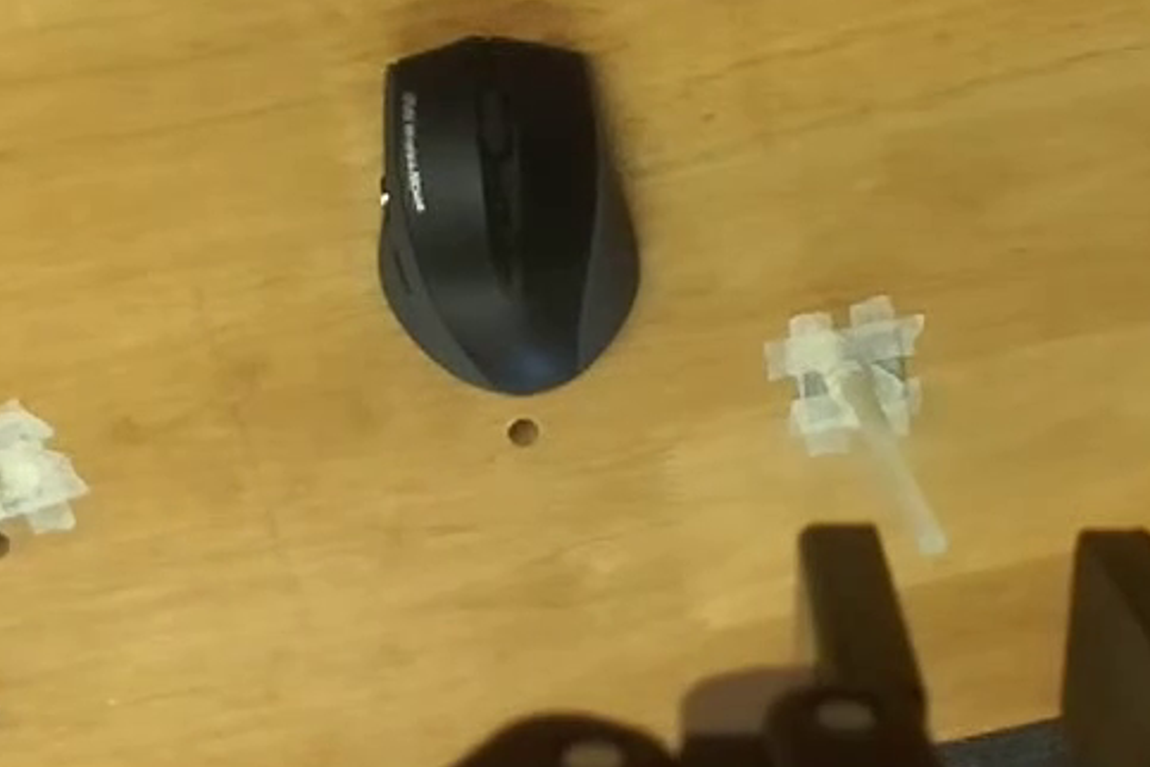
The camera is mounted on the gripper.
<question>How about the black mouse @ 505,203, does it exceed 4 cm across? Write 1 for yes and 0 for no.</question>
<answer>1</answer>
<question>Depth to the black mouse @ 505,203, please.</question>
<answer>45.5 cm from the camera.</answer>
